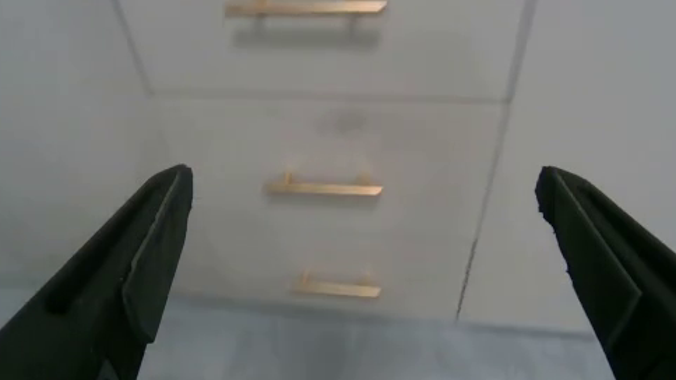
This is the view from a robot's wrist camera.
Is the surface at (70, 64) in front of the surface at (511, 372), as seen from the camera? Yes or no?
Yes
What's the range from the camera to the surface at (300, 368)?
783 mm
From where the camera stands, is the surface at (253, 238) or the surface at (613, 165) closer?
The surface at (613, 165)
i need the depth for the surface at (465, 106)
492 mm
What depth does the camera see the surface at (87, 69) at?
520 mm
